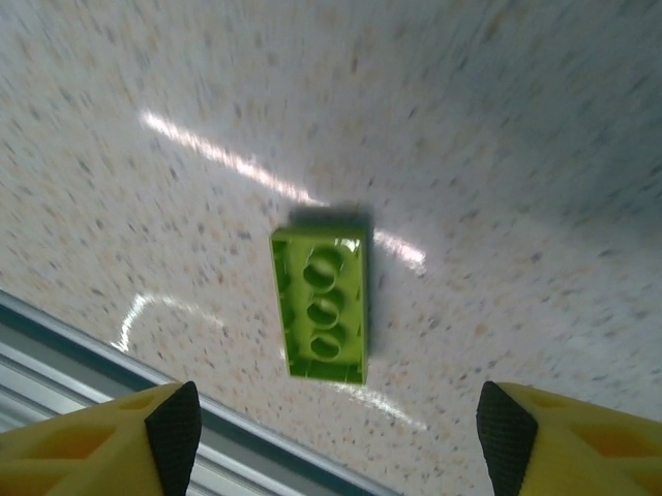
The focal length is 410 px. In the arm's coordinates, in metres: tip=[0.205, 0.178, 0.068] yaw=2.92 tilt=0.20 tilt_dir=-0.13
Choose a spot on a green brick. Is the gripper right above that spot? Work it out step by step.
Green brick: at (321, 262)
Spot straight below the gripper: (369, 279)
Gap right in the image ≈ -0.016 m
Gap up in the image ≈ 0.008 m
Image right, in the arm's axes = (cos(yaw), sin(yaw)) = (cos(2.92), sin(2.92)) = (-0.976, 0.220)
Image up, in the arm's axes = (-sin(yaw), cos(yaw)) = (-0.220, -0.976)
Move = gap right * image right + gap up * image up = -0.016 * (-0.976, 0.220) + 0.008 * (-0.220, -0.976) = (0.014, -0.011) m
Target = tip + move = (0.205, 0.178) + (0.014, -0.011) = (0.219, 0.167) m
Distance to move = sqrt(0.014^2 + (-0.011)^2) = 0.018 m
Lined up (within 0.02 m)? 0.018 < 0.02, so yes
